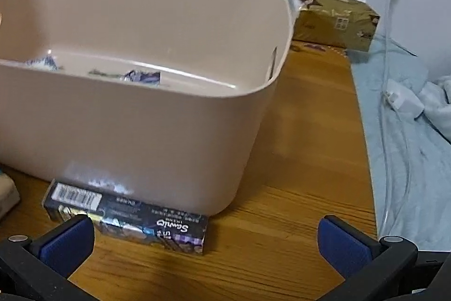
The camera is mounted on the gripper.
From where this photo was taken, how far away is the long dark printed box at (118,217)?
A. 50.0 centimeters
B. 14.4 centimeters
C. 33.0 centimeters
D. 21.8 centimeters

D

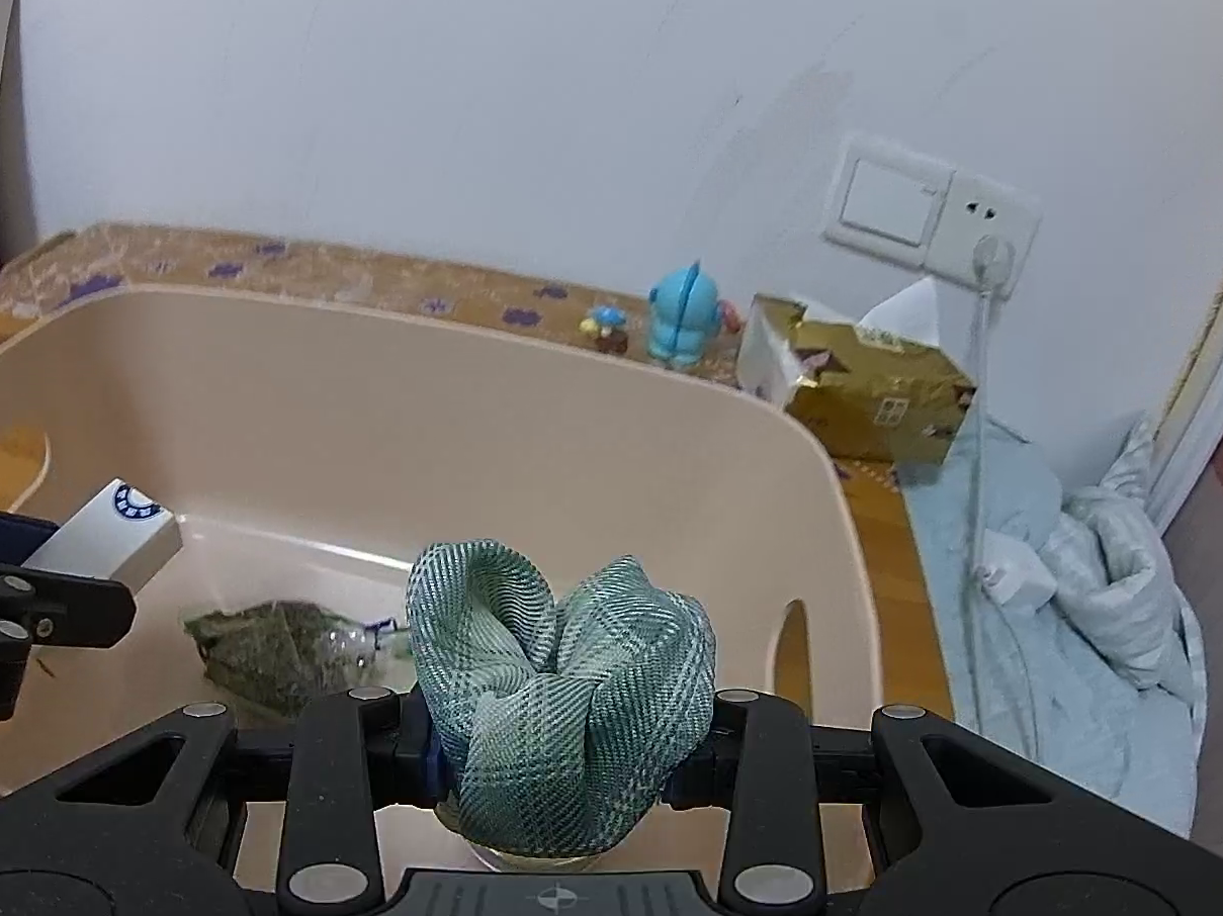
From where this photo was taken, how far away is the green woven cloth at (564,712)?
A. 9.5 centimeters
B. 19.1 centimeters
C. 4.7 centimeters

A

